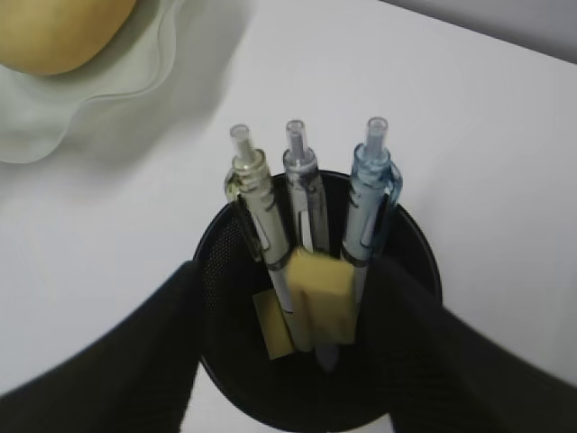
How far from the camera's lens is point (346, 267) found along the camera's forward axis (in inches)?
5.82

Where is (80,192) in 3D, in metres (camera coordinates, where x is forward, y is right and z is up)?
(0.264, -0.124, 0.004)

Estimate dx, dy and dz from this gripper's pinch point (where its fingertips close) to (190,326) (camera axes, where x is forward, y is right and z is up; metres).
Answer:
(-0.016, -0.023, -0.005)

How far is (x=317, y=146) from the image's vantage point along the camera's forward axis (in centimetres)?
25.3

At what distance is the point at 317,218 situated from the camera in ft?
0.461

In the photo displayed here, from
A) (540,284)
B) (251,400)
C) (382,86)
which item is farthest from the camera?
(382,86)

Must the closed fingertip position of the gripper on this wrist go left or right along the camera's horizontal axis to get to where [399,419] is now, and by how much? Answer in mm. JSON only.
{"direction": "right", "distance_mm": 24}

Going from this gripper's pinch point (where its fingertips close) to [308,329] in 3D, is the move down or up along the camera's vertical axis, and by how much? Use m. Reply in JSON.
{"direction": "down", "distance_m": 0.026}

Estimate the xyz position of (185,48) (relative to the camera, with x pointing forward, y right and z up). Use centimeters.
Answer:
(27.5, -6.5, 9.4)

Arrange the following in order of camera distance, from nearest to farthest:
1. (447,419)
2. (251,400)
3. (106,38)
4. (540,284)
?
(447,419) → (251,400) → (540,284) → (106,38)

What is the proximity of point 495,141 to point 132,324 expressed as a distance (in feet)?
0.700

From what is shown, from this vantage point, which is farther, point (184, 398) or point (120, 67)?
point (120, 67)

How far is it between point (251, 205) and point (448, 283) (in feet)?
0.438

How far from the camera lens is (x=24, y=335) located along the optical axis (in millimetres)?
250

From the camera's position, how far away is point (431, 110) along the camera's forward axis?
0.246m

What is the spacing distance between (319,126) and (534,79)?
120 millimetres

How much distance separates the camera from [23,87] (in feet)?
0.966

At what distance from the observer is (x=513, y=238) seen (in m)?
0.226

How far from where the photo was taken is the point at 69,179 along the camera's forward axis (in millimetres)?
267

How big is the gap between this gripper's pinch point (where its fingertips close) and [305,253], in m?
0.031

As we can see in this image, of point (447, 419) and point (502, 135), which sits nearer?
point (447, 419)

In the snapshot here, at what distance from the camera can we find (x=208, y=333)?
0.147 metres

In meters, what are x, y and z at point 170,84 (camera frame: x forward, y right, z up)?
(0.270, -0.073, 0.070)

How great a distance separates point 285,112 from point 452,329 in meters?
0.197

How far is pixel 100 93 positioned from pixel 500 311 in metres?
0.265

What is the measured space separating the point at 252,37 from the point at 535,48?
173 mm

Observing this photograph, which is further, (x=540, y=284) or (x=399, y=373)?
(x=540, y=284)
